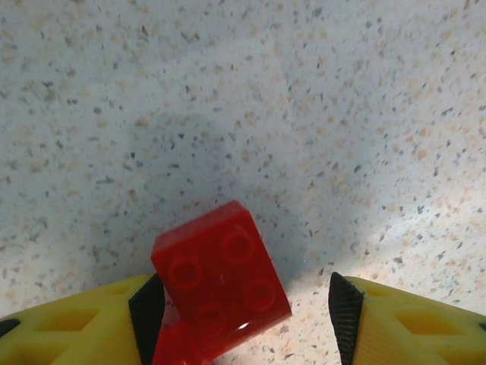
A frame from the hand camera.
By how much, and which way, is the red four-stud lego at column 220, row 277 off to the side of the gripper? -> Best guess: 8 millimetres to the left.
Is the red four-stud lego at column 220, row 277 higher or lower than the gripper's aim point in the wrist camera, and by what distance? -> Jog 8 millimetres up.
